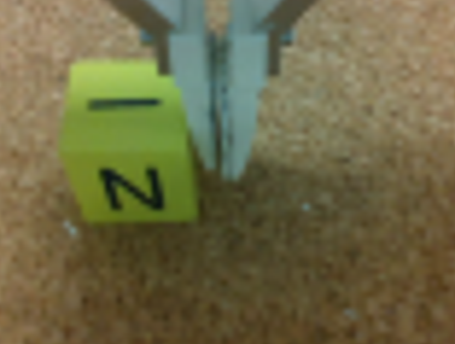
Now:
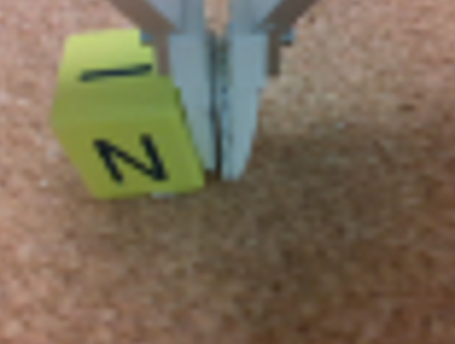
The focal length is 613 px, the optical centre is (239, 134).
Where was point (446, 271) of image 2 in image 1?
[229, 321]
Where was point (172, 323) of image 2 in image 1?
out of view
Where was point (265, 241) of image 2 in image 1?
[68, 285]
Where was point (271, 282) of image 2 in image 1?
[64, 326]
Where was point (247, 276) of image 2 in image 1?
[43, 319]
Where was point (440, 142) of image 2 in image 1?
[251, 198]
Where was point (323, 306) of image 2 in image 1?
out of view
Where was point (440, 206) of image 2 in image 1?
[238, 259]
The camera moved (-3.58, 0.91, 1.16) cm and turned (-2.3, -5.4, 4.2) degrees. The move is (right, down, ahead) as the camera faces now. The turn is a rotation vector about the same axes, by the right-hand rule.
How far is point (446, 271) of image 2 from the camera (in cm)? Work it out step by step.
Match in image 1: (229, 321)
Lens distortion: small
Without the rotation = (229, 321) rotated by (2.3, 5.4, -4.2) degrees = (299, 293)
Shift in x = 299 - 446 = -147 px
Pixels from centre = 299 - 239 = 60 px
Depth = (focal length * move right - pixels from centre * move ahead) / shift = (613 * (-3.58) - 60 * 1.16) / (-147) = (-2194.54 - 69.6) / (-147) = -2264.14 / (-147) = 15.4 cm
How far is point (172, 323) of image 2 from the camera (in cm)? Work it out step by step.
Match in image 1: out of view, so can't triangulate
Estimated depth: about 15.7 cm
